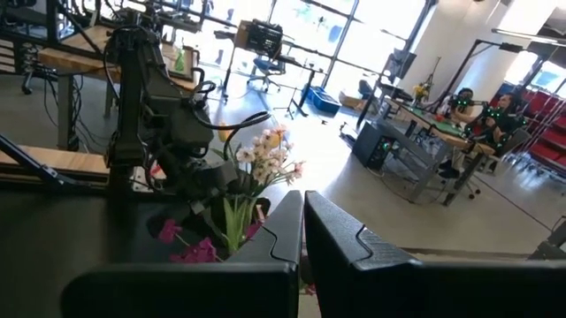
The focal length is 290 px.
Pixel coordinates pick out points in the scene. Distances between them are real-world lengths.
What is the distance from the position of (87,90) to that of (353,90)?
433.9cm

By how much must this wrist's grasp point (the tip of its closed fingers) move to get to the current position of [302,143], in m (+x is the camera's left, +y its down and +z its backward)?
(-0.287, -0.194, -3.731)

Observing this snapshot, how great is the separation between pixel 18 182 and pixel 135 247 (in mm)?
329

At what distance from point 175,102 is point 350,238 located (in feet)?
1.551

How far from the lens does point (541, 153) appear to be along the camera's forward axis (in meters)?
5.273

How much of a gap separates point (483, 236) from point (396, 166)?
1.253m

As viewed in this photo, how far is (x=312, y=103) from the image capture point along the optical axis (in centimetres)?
544.7

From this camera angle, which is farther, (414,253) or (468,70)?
(468,70)

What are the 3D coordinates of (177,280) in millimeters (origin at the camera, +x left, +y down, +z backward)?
(12, 15, -33)

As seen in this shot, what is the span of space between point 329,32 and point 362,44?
655 mm

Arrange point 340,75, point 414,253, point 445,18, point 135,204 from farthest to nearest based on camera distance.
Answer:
1. point 340,75
2. point 445,18
3. point 414,253
4. point 135,204

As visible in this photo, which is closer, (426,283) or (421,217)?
(426,283)

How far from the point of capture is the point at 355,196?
3.041 meters

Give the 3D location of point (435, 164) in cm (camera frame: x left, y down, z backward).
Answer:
(-173.4, 9.0, -320.0)

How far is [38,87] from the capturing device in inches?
109.48

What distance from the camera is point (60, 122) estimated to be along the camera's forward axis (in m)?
1.584

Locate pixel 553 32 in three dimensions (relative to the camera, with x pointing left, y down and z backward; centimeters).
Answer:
(-398.9, -181.8, -417.3)

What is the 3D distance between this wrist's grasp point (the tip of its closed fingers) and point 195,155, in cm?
38.0

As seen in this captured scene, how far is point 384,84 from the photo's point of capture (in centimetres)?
424.0

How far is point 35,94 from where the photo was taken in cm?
264.0

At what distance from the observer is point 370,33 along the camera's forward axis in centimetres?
506.9

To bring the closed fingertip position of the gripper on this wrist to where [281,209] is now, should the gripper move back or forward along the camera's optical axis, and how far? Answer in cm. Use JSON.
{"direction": "back", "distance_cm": 2.4}

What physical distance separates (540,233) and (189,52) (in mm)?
4643

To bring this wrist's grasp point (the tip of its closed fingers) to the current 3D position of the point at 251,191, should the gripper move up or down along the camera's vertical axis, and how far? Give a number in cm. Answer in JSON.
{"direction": "down", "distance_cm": 5.6}

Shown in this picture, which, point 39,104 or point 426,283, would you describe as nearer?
point 426,283

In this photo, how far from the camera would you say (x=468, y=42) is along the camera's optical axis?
4.558 meters

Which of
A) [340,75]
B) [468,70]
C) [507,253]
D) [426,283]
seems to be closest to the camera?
[426,283]
